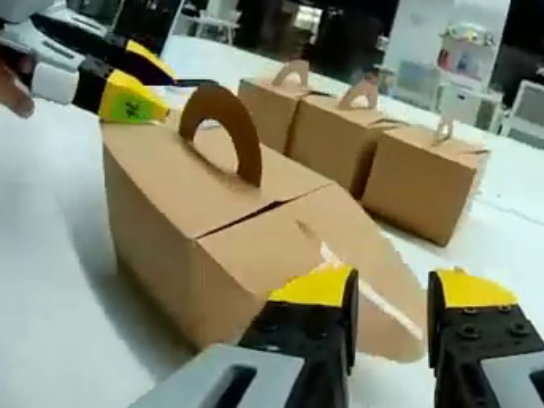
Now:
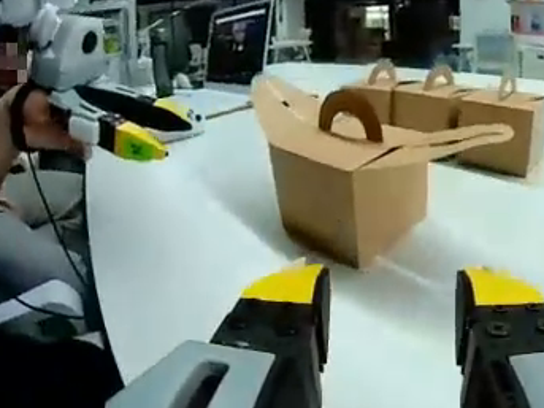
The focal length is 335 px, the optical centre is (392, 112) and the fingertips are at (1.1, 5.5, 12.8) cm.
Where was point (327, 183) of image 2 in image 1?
[165, 242]
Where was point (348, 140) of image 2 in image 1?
[212, 170]
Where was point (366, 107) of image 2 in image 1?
[246, 123]
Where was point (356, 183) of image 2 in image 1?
[200, 261]
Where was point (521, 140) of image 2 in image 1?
[450, 202]
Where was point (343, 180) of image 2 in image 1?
[182, 247]
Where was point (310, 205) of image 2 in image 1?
[143, 259]
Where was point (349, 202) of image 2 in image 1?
[187, 280]
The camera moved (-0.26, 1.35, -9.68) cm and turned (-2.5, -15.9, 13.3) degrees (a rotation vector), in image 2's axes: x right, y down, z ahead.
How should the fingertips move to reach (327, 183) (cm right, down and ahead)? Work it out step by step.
Match in image 1: (165, 242)
Lens distortion: too large to triangulate
Depth: about 21.8 cm
Right of the camera = (x - centre x) * depth / focal length = (327 - 392) * 21.8 / 335 = -4.2 cm
Down from the camera = (y - centre y) * depth / focal length = (183 - 112) * 21.8 / 335 = 4.6 cm
Offset = (right, down, depth) - fingertips = (-4.2, 4.6, 21.8) - (1.1, 5.5, 12.8) = (-5.3, -0.9, 9.0) cm
Would the fingertips close on that exact spot? no
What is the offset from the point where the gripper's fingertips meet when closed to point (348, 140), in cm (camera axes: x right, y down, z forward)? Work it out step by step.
Match in image 1: (212, 170)
Lens distortion: too large to triangulate
Depth: about 25.5 cm
Right of the camera = (x - centre x) * depth / focal length = (348 - 392) * 25.5 / 335 = -3.3 cm
Down from the camera = (y - centre y) * depth / focal length = (140 - 112) * 25.5 / 335 = 2.1 cm
Offset = (right, down, depth) - fingertips = (-3.3, 2.1, 25.5) - (1.1, 5.5, 12.8) = (-4.4, -3.4, 12.7) cm
Would the fingertips close on that exact spot? no
